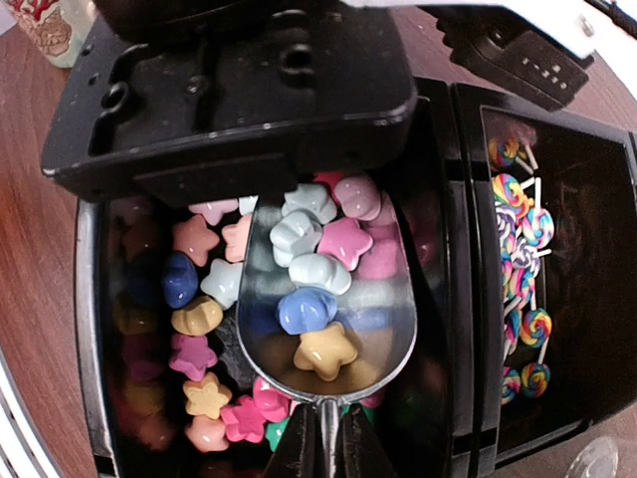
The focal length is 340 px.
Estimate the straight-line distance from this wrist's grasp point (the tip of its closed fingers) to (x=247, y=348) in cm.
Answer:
3.3

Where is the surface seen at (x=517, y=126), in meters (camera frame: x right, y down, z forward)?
(0.076, -0.043, 0.113)

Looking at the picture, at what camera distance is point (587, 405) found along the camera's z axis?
0.450 feet

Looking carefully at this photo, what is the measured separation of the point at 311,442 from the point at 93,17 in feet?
0.959

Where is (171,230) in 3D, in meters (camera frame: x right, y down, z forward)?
(-0.071, -0.003, 0.147)

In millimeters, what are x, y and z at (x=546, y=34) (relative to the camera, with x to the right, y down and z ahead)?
(53, -48, 57)

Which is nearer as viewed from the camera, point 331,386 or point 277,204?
point 331,386

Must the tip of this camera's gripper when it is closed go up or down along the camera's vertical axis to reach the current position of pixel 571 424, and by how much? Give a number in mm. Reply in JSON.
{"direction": "down", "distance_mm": 49}

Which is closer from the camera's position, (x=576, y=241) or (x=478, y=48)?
(x=478, y=48)

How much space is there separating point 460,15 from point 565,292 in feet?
0.591

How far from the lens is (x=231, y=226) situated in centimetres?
14.9

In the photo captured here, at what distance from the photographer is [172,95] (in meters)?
0.047

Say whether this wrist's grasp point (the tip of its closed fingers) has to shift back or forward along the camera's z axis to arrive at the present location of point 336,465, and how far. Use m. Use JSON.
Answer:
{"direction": "back", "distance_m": 0.025}

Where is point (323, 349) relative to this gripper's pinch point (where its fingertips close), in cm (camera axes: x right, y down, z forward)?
(-0.2, -1.8, 1.4)

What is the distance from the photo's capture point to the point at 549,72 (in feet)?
0.229

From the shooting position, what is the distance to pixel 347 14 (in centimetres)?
5.0

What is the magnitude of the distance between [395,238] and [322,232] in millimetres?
29

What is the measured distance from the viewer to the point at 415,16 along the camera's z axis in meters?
0.255

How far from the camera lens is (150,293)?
120 millimetres

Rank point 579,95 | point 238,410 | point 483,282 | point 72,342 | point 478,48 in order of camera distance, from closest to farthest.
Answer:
point 478,48, point 483,282, point 238,410, point 72,342, point 579,95

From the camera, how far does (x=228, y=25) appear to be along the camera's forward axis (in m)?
0.049

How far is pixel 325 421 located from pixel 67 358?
174 mm

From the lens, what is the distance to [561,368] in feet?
0.536

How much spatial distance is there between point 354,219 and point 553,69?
9.2 centimetres

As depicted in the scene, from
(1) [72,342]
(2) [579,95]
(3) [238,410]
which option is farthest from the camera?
(2) [579,95]

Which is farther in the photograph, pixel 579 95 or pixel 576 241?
pixel 579 95
